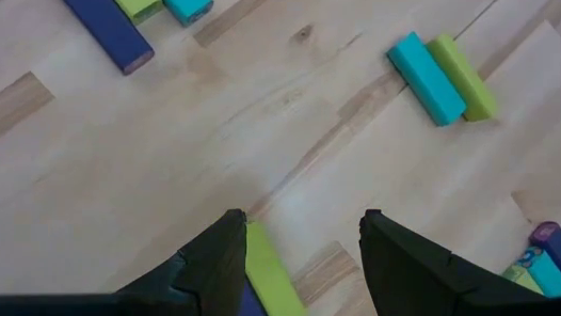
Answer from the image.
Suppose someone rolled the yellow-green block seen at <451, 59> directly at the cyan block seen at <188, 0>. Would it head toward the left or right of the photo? left
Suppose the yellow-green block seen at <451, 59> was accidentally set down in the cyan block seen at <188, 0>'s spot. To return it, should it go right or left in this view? right
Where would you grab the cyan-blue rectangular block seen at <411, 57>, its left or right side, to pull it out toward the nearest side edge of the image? right
